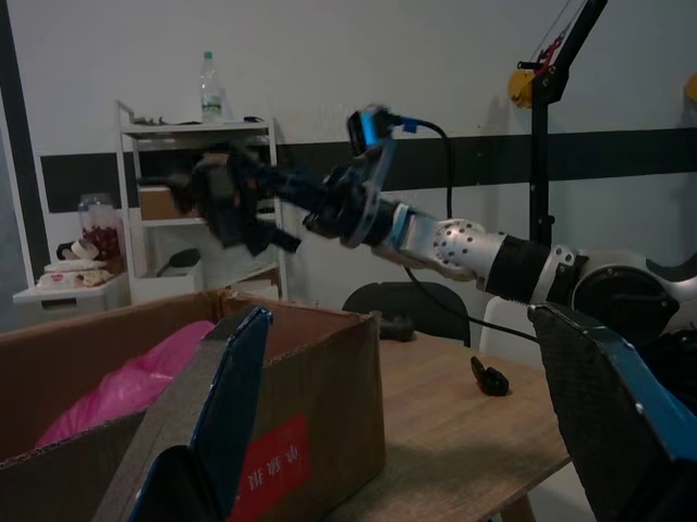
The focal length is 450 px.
Of point 329,361 and point 182,436, which one is farther from the camera?

Point 329,361

Could you work out the distance between point 551,388 and point 284,493, in millimetres?

303 mm

Tell me if point 597,398 is beyond 200 mm from the camera.

Nope

what depth is point 284,493 at
Report lengths in millimetres.

342 mm

Estimate, in the real 3D scene, the distance from point 626,434 to point 329,361. Report lengths in millimetres.

314 mm

Is the distance from the camera to point 517,465 smaller than the distance from the camera to point 551,388?

Nope

